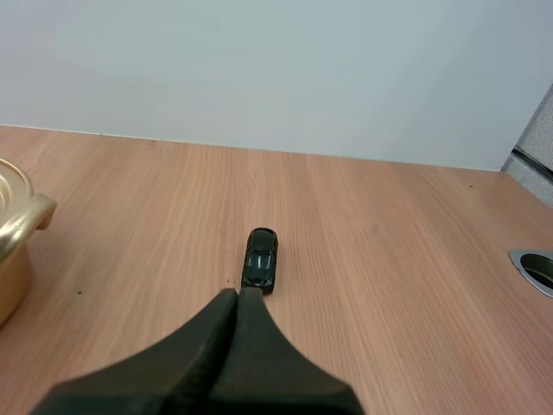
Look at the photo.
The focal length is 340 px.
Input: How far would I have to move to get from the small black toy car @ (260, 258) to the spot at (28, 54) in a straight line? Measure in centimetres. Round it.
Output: ~38cm
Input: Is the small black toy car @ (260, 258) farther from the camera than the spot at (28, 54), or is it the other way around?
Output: the spot at (28, 54)
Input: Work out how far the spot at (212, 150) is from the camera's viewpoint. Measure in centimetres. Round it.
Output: ~46cm
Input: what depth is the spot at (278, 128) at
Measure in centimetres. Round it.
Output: ~47cm
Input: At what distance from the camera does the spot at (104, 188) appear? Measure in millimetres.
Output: ~361mm
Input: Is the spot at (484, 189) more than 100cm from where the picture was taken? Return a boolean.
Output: false
